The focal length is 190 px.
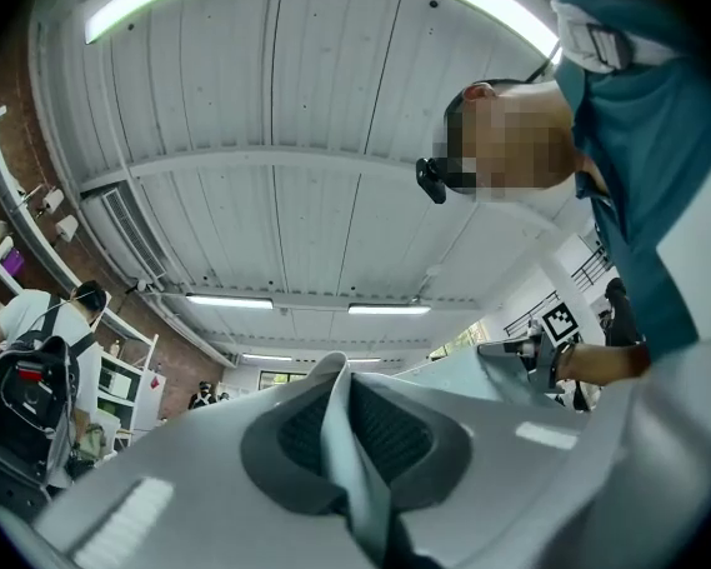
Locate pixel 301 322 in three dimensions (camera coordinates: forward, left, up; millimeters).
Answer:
(3393, 999, -702)

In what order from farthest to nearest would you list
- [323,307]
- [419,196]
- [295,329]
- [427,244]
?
[295,329], [323,307], [427,244], [419,196]

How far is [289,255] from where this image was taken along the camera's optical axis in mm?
2087

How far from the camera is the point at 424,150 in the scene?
4.195 ft

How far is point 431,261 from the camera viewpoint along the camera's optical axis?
233.9 centimetres

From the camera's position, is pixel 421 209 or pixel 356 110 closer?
pixel 356 110

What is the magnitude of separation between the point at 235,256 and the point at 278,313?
1.364 meters

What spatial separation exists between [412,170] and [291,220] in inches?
46.34

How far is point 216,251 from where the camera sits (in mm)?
1916

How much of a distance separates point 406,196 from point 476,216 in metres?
0.875

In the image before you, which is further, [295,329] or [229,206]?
[295,329]

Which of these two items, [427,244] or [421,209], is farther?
[427,244]

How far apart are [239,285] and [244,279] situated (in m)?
0.201

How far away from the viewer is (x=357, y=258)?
2.208 metres

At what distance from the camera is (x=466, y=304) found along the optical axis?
315.9 cm

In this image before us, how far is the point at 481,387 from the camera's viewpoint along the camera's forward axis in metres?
0.314

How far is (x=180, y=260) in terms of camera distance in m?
1.930

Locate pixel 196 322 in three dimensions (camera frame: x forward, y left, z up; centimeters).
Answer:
(328.0, 340.4, -82.0)

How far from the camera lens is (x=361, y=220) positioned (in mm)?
1800

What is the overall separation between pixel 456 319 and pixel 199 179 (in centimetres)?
463.8

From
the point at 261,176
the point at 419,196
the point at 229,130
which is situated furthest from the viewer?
the point at 419,196

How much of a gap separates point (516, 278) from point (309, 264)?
3.047m

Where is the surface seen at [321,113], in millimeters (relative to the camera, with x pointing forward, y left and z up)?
(1028, 227, 1197)
